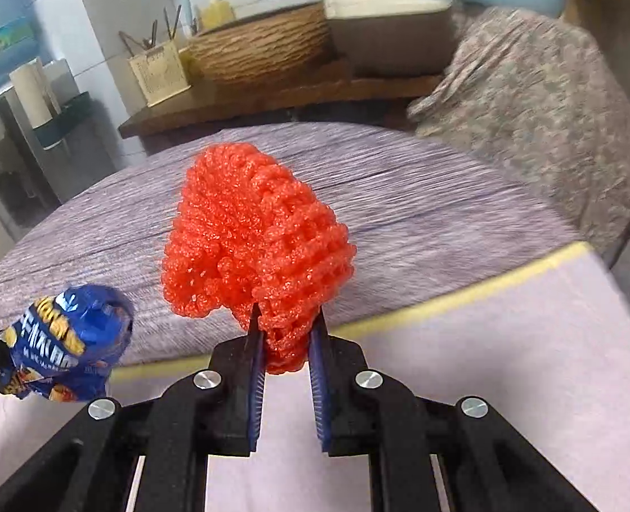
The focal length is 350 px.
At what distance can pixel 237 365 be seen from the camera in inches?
3.32

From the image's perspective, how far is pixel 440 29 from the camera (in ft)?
1.56

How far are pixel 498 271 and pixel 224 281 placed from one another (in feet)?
0.66

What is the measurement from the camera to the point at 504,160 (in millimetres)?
611

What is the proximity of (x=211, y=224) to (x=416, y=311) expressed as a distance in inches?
6.14

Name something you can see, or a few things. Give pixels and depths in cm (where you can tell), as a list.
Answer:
- wrapper [66, 341]: 11.4 cm
- red foam fruit net [255, 245]

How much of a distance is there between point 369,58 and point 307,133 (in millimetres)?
249

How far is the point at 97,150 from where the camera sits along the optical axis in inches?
33.93

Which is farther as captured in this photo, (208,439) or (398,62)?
(398,62)

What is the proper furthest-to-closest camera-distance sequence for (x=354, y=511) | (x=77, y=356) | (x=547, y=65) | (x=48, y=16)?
(x=48, y=16) > (x=547, y=65) > (x=354, y=511) > (x=77, y=356)

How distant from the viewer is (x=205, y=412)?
7.1 centimetres

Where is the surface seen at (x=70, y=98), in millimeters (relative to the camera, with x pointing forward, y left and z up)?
(724, 687, 433)

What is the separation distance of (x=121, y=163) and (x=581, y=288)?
112.4cm

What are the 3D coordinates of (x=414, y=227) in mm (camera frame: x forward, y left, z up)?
(280, -83, 23)

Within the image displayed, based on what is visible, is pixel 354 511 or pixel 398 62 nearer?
pixel 354 511

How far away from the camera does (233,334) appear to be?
24.0 centimetres

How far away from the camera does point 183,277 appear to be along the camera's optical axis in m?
0.12

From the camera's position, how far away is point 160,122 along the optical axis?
739 mm
